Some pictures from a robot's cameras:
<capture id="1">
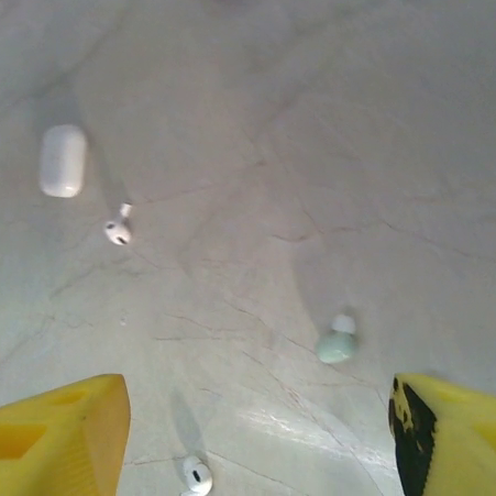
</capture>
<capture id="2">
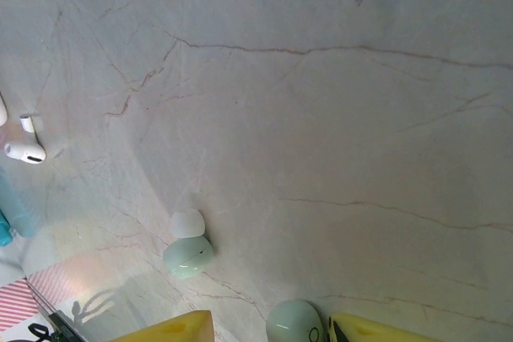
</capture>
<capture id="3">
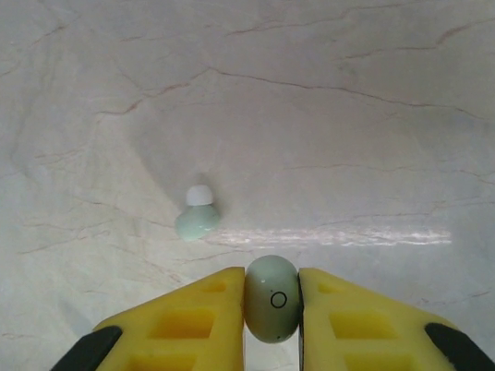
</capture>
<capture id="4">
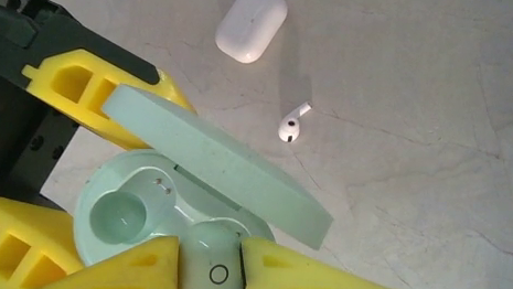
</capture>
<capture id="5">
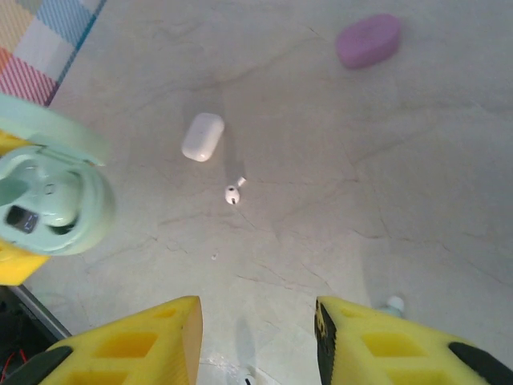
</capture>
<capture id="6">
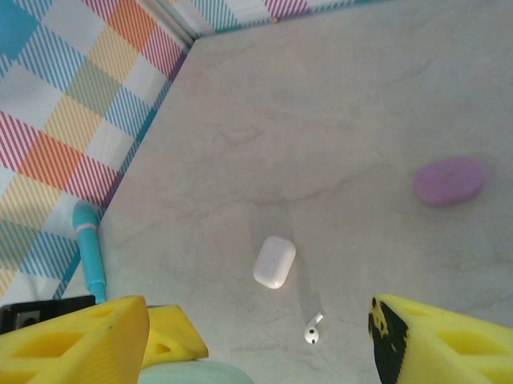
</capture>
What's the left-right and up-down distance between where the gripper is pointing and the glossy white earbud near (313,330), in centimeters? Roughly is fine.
Right: 6 centimetres / down: 20 centimetres

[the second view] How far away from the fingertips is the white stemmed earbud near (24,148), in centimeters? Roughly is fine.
22 centimetres

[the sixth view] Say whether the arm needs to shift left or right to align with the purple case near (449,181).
Right

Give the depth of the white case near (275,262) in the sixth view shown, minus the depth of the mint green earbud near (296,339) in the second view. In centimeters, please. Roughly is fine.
28 centimetres

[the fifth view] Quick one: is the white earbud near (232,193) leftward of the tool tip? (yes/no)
Yes

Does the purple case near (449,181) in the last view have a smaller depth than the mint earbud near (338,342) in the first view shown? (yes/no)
No

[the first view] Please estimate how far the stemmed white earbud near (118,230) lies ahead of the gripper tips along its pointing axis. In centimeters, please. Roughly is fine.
21 centimetres

